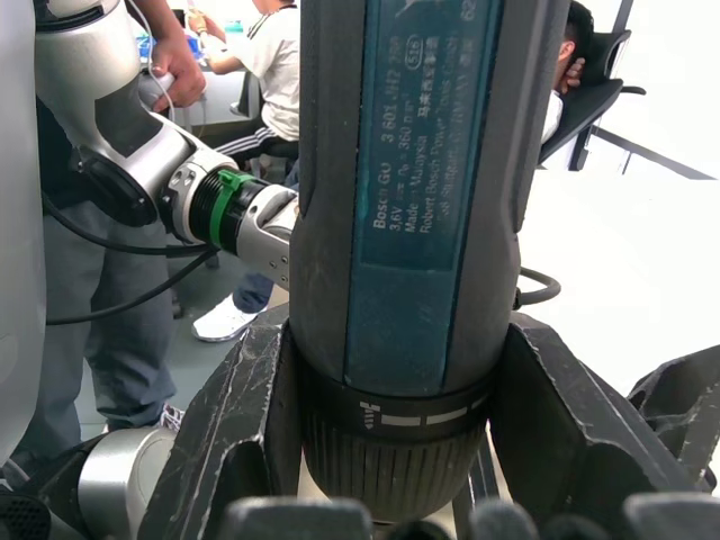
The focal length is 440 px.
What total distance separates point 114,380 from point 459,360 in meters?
0.937

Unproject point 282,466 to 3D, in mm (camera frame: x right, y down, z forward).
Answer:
(-11, 29, 63)

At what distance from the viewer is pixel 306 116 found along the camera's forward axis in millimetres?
64

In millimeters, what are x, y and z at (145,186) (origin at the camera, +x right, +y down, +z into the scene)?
(-135, -50, 275)

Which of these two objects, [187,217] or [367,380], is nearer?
[367,380]

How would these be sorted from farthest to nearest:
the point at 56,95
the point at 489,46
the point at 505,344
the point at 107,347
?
the point at 107,347 > the point at 56,95 > the point at 505,344 > the point at 489,46

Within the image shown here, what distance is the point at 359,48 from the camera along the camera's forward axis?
0.182ft

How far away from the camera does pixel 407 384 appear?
68 mm

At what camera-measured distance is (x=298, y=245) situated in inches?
2.68

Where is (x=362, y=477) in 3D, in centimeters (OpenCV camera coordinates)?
(0.0, 3.9, 8.0)

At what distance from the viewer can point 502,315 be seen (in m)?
0.068

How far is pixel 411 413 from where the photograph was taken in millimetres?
71

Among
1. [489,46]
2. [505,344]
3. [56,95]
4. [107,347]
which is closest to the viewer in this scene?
[489,46]

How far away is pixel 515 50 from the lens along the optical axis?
0.056m

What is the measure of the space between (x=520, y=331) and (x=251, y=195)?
0.233m

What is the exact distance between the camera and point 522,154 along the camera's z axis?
0.060 meters

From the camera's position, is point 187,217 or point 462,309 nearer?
point 462,309

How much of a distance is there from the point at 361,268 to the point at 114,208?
27.0cm

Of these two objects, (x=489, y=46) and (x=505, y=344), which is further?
(x=505, y=344)

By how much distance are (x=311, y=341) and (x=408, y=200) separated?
0.027 m

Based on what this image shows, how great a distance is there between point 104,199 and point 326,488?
0.846 ft

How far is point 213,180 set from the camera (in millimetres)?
282

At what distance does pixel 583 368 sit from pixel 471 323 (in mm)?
18
